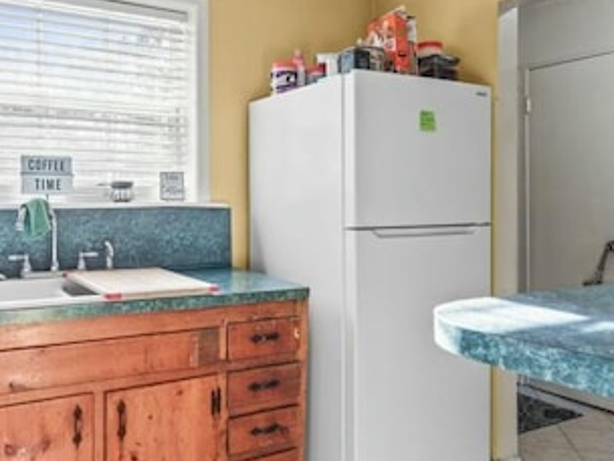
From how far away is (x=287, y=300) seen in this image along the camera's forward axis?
2241 millimetres

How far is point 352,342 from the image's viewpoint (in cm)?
226

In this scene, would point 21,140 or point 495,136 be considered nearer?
point 21,140

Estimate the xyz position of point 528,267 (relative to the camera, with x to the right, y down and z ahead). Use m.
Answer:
(1.41, 0.24, 4.12)

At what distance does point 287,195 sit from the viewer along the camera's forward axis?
2541 mm

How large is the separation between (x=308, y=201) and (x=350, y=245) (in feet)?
0.97

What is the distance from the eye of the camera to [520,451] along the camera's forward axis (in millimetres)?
3075

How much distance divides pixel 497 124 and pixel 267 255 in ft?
3.79

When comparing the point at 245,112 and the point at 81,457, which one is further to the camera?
the point at 245,112

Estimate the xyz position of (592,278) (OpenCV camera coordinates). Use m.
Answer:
(1.65, 0.27, 3.75)

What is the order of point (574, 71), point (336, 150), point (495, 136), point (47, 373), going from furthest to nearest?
point (574, 71) > point (495, 136) > point (336, 150) > point (47, 373)

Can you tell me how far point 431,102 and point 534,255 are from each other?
6.73 ft

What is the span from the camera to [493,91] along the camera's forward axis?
106 inches

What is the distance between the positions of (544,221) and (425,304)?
1931 mm

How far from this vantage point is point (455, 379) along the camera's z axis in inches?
101

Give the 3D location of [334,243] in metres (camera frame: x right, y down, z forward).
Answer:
(0.09, 0.05, 2.29)

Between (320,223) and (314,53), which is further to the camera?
(314,53)

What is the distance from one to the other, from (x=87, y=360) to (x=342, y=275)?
0.95 metres

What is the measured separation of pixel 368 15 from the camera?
3248mm

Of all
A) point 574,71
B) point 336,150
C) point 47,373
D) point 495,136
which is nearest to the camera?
point 47,373

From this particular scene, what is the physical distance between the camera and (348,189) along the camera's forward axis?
7.31 ft

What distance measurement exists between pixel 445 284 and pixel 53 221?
1.58m

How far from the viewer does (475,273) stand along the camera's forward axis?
261 cm
